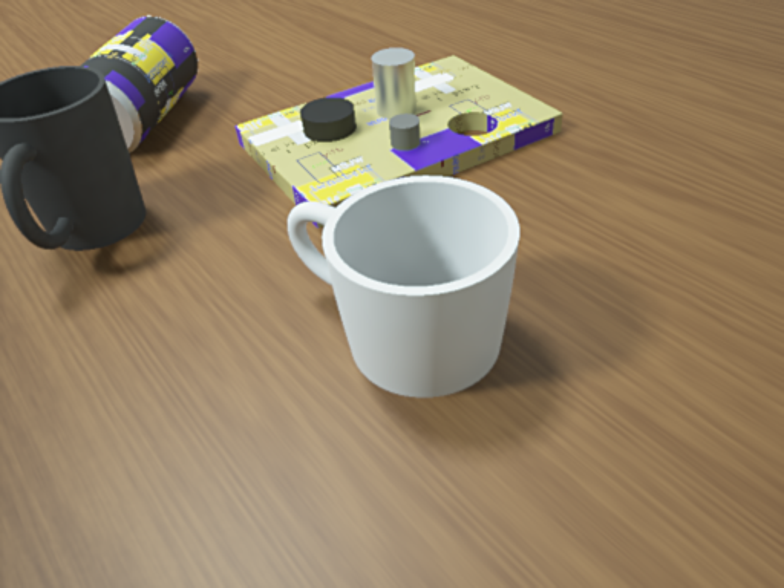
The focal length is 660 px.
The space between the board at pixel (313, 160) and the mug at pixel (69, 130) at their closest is 8.5 centimetres.
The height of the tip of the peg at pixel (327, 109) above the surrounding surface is 1.6 centimetres.
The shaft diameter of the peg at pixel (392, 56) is 3.1 centimetres.
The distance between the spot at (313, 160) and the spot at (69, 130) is 15.3 centimetres.
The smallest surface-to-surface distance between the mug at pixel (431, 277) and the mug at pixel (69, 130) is 13.0 centimetres.
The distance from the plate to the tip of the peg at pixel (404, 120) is 1.7 centimetres.
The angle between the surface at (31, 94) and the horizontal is 88°.
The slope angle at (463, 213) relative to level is 87°.
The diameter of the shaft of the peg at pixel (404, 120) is 2.1 centimetres.
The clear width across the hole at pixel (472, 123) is 3.7 centimetres.
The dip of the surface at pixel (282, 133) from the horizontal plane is 0°.
